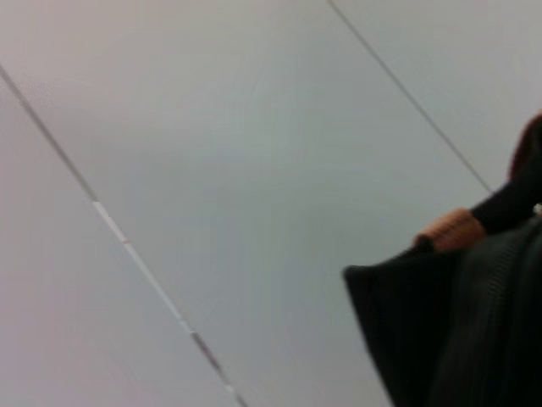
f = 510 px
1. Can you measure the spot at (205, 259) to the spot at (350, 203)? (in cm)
Best guess: 18.5 centimetres.
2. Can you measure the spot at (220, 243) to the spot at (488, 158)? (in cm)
Best guess: 38.3 centimetres.
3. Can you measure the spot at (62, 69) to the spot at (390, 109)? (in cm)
Best guess: 39.8 centimetres.
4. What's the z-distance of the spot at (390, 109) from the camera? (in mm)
It's roughly 670 millimetres from the lens.
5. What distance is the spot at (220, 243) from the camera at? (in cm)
About 54.6 centimetres.
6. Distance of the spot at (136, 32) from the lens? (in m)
Roughly 0.607 metres.
